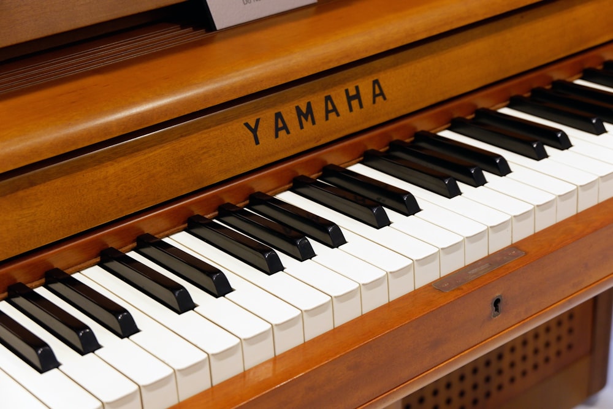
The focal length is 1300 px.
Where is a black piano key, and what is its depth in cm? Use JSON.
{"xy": [371, 189], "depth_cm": 100.1}
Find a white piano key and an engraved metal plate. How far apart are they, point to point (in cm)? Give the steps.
White piano key: pixel (272, 284), depth ≈ 89.1 cm
Engraved metal plate: pixel (477, 269), depth ≈ 94.0 cm
Difference across the image ≈ 14.7 cm
Depth difference = 94.0 - 89.1 = 4.9 cm
Straight-line distance = √(difference across the image² + depth difference²) = √(14.7² + 4.9²) = 15.5 cm
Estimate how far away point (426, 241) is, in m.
0.93
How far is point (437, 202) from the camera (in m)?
0.98
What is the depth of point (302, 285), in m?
0.89
